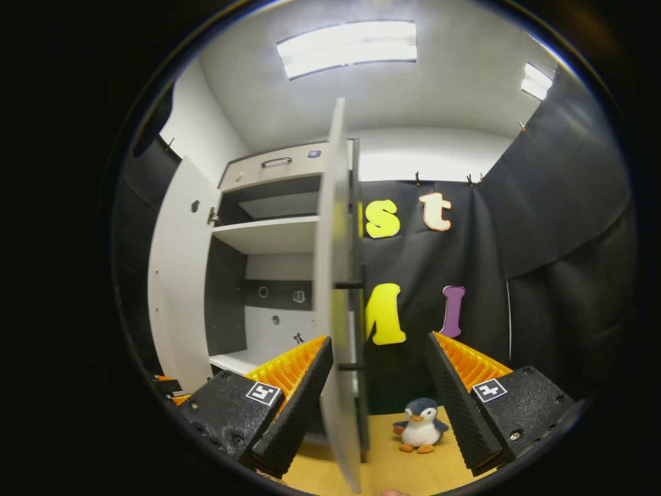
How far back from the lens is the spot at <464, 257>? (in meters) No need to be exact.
1.05

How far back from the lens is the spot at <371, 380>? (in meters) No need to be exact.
0.86

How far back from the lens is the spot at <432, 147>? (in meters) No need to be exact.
1.99

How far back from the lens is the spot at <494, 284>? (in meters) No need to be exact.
0.96

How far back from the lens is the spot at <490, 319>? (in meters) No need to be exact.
0.90

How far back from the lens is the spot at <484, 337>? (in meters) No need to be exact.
0.87

